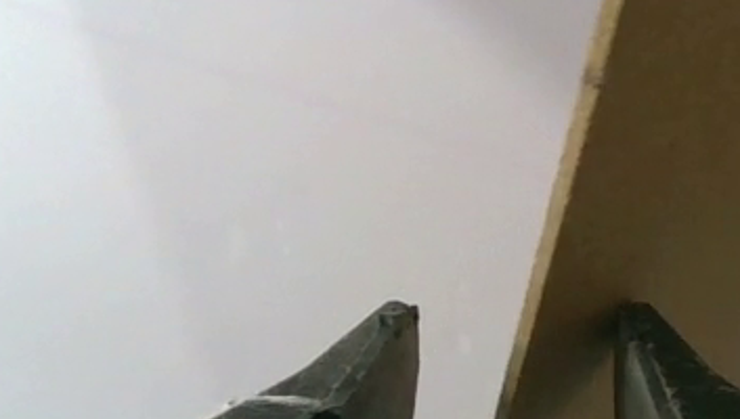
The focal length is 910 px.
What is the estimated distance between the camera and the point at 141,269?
61.6 cm

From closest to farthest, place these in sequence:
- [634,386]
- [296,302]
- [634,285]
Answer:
[634,386] → [634,285] → [296,302]

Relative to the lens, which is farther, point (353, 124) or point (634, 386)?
point (353, 124)

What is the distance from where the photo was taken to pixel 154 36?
2.133 ft

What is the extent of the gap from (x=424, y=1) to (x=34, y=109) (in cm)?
26.6

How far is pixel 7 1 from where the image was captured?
65.6 cm

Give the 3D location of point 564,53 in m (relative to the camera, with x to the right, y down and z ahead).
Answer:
(0.142, -0.114, 0.650)

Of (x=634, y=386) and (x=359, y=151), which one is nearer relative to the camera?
(x=634, y=386)

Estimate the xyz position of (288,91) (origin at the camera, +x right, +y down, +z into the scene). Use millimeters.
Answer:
(-52, -80, 642)

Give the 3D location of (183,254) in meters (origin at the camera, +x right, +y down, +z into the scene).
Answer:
(-0.115, 0.029, 0.618)

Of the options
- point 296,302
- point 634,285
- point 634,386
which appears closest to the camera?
point 634,386

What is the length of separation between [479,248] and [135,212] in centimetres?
22.2

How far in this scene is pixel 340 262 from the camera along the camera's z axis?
0.615 meters

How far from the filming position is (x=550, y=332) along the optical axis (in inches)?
5.24

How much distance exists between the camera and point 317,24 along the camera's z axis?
65.3 cm

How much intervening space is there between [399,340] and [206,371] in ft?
1.598

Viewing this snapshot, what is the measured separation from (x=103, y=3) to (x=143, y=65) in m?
0.052

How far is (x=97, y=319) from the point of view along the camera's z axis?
1.998 feet

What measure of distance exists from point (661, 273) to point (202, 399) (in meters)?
0.488

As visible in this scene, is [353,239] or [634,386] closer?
[634,386]

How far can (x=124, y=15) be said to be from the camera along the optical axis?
0.654m

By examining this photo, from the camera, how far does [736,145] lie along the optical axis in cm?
13.4

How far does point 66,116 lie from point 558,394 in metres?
0.546
